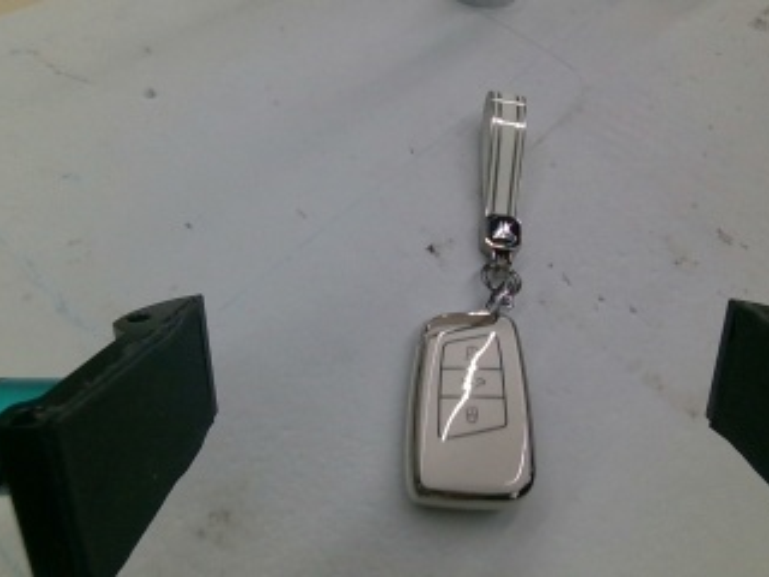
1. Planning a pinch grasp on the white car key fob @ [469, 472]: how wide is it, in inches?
1.5 in.
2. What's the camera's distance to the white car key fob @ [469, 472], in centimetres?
16.0 cm.
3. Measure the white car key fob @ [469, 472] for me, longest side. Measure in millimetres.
65 mm.
